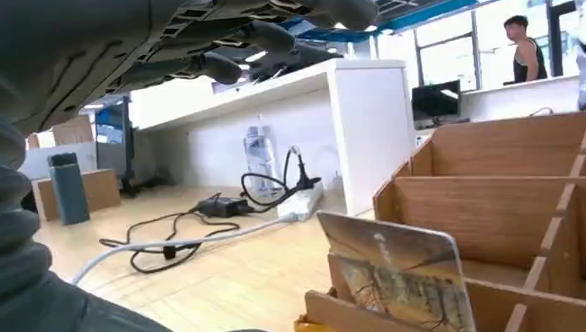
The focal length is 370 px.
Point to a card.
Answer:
[401, 276]

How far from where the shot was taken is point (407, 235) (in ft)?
0.390

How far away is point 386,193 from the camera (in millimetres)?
250

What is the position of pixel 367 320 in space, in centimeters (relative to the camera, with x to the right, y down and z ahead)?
(3.2, 6.8, 16.0)

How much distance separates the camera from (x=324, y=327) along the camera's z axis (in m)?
0.183

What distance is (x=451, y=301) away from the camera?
123 mm

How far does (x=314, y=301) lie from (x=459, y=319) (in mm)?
79

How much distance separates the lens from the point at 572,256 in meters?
0.177

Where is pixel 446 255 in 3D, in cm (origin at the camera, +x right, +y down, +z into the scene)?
(4.7, 2.7, 11.4)

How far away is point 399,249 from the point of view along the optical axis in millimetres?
125

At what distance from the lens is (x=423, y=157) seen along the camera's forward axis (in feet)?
0.908

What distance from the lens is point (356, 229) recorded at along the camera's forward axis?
0.135m

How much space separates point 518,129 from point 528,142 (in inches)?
0.40
